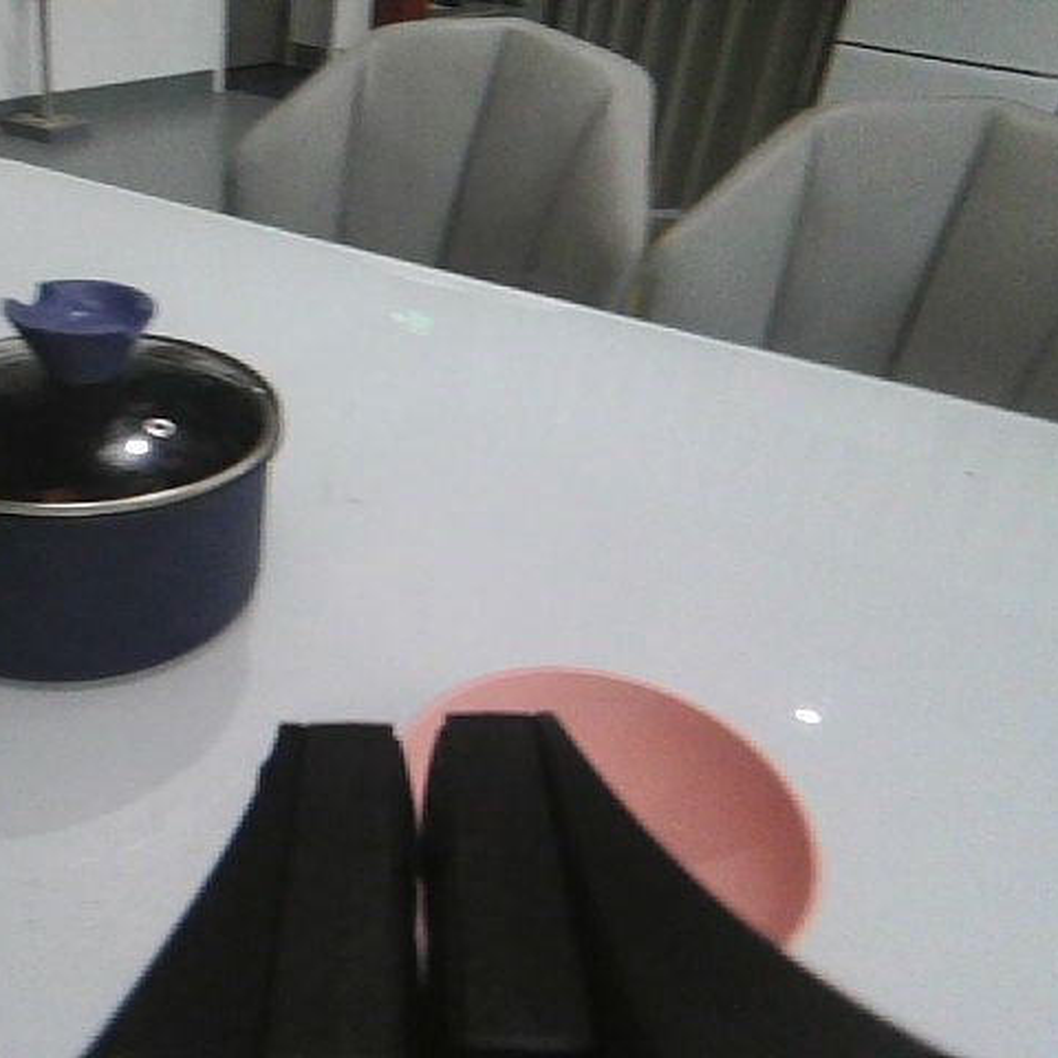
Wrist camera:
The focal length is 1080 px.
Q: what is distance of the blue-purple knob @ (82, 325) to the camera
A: 43.4 cm
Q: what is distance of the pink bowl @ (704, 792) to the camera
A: 37.3 cm
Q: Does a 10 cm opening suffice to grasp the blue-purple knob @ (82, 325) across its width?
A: yes
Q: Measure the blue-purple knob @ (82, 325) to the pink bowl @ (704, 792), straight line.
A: 29.2 cm
